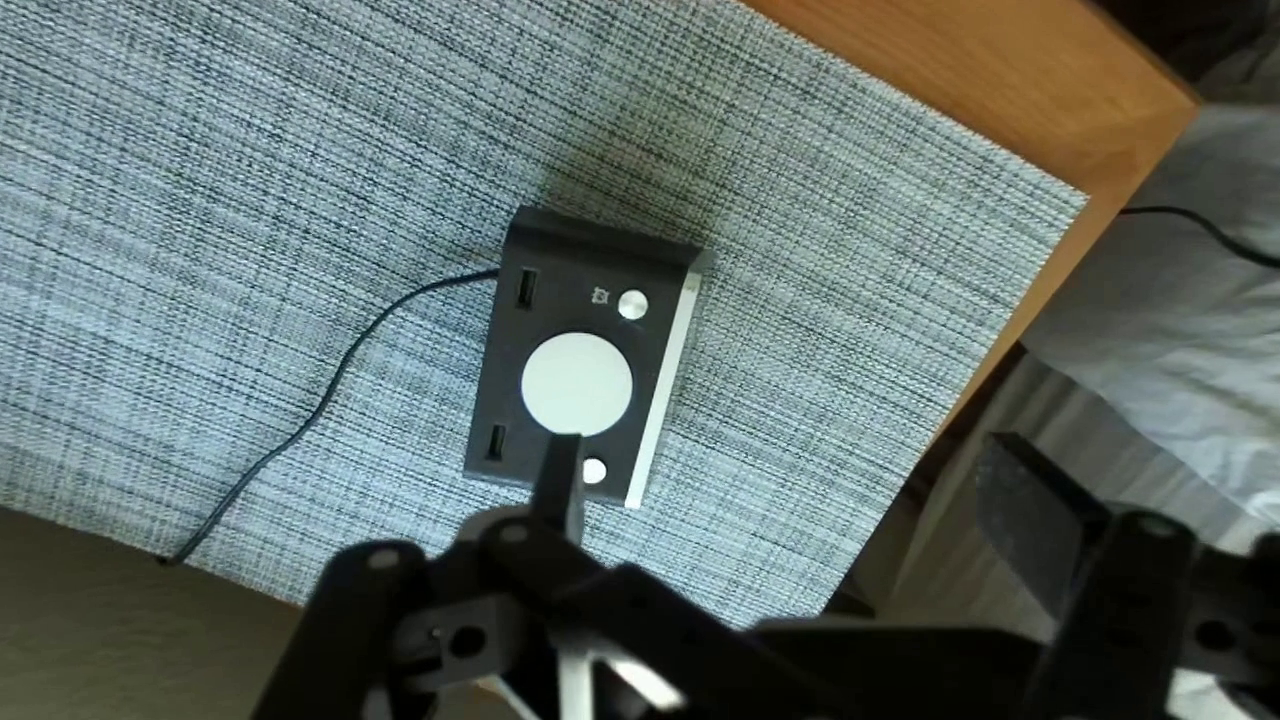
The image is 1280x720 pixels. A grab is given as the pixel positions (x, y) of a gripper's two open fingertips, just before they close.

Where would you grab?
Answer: [[463, 331], [689, 382]]

